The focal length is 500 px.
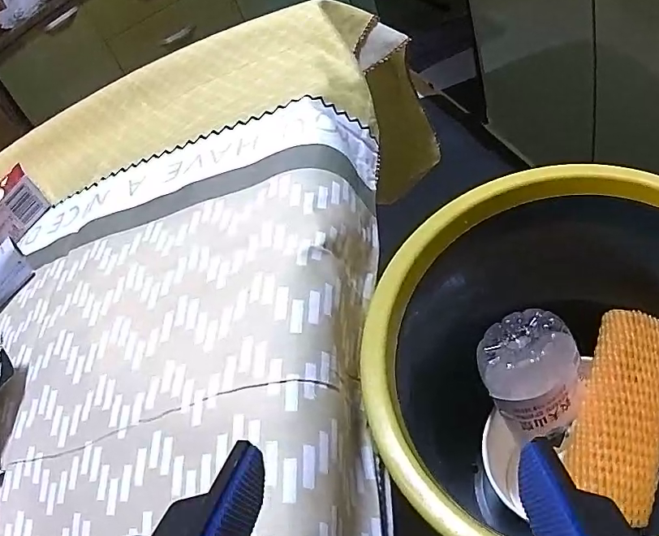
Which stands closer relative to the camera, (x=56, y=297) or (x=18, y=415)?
(x=18, y=415)

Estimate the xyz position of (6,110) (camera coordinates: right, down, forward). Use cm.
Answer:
(-120.2, -61.5, 150.8)

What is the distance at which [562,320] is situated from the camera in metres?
0.318

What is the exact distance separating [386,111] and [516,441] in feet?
1.118

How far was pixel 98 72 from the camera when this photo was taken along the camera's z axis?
63.92 inches

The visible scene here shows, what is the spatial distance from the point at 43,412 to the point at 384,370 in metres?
0.182

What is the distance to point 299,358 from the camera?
7.72 inches

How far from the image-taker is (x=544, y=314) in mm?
307

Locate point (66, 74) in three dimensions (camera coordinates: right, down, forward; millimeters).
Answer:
(-979, -737, 1577)

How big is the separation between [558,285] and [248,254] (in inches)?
8.00

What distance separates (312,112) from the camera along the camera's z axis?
1.003 feet

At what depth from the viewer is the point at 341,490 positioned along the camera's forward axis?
0.172 metres

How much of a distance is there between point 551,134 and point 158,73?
83.6 centimetres

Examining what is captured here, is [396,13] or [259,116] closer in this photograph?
[259,116]

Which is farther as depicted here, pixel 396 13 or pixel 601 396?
pixel 396 13

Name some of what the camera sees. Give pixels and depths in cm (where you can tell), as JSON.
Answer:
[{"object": "carton", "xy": [6, 203], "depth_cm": 34.6}, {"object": "orange foam net", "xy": [626, 411]}, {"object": "clear plastic bottle", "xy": [523, 353]}]

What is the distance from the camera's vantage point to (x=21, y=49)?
1.443 metres

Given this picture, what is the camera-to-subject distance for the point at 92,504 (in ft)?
0.600
